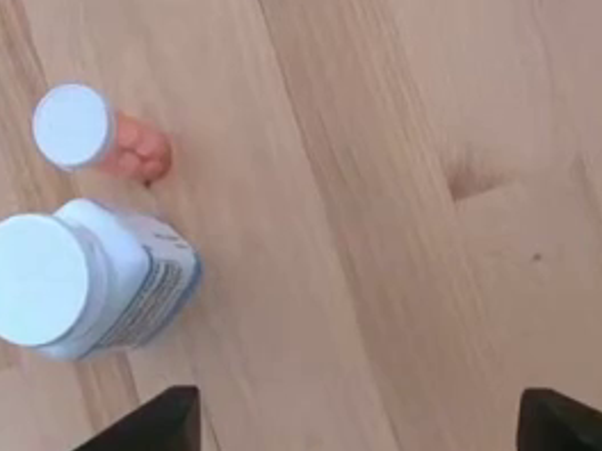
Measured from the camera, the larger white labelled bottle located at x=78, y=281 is 21.2cm away.
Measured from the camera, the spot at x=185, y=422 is 9.0cm away.
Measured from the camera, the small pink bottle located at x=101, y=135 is 23.8cm away.
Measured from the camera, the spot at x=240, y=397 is 28.6cm away.
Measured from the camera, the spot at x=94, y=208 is 23.8cm away.
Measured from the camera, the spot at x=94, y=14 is 31.0cm away.
